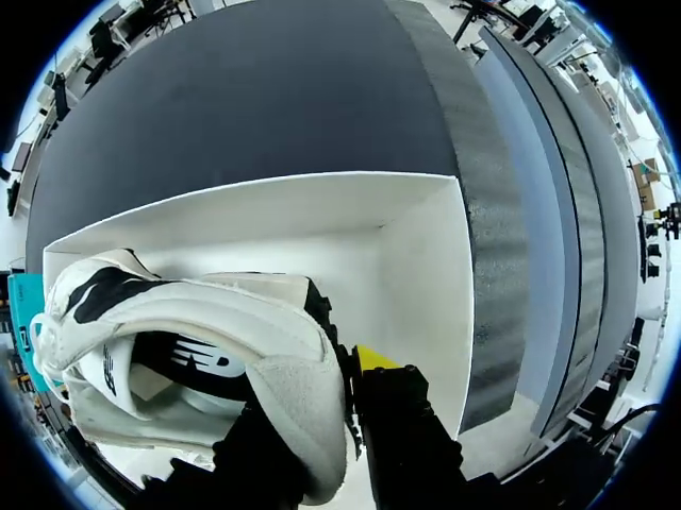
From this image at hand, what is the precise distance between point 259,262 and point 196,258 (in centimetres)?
7.8

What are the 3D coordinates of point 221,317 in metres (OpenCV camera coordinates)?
(-0.042, 0.021, 0.072)

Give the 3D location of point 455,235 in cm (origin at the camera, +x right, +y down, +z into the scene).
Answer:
(5.4, -1.2, 9.3)

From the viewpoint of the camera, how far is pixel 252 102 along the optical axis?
22.6 cm

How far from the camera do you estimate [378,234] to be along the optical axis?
228 millimetres

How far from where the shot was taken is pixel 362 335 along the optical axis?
0.739ft

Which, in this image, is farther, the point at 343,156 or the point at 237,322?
the point at 343,156

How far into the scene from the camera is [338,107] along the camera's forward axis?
23.3 cm

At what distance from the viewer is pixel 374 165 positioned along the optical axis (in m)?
0.233

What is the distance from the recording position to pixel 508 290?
0.800ft

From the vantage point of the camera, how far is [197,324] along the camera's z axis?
0.225ft

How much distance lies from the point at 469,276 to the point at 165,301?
0.132 metres

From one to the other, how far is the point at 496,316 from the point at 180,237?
37.4 centimetres

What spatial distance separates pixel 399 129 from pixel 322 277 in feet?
0.663

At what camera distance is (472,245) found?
0.239 m

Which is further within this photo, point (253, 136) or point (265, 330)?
point (253, 136)

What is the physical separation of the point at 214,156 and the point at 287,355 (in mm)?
256

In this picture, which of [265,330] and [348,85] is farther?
[348,85]

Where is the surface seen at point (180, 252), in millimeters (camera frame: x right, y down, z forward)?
(-184, -10, 215)

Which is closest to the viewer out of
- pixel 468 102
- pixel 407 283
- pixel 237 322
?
pixel 237 322

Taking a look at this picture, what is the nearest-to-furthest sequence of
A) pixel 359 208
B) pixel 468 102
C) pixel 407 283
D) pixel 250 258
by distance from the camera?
pixel 359 208 < pixel 407 283 < pixel 250 258 < pixel 468 102

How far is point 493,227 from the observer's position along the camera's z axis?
24.1 centimetres

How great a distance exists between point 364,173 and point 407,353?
152mm
